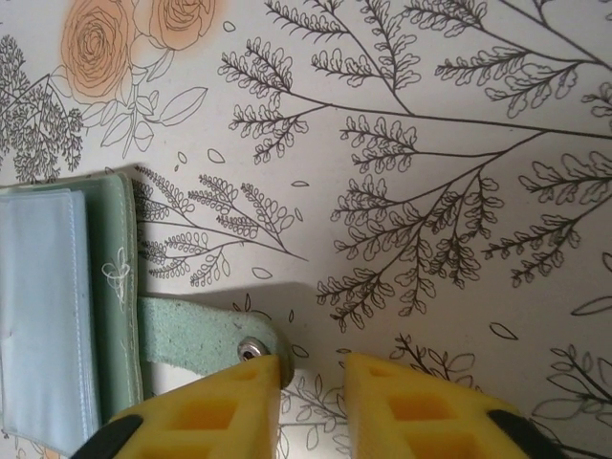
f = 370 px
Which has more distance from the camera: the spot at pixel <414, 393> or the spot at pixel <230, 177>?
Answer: the spot at pixel <230, 177>
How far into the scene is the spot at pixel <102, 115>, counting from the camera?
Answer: 13.1 centimetres
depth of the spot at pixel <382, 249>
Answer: 8.9 centimetres
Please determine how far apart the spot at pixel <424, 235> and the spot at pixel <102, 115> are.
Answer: 11.7 centimetres
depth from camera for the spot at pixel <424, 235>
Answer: 8.5 centimetres
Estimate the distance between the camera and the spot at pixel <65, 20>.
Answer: 13.8 centimetres
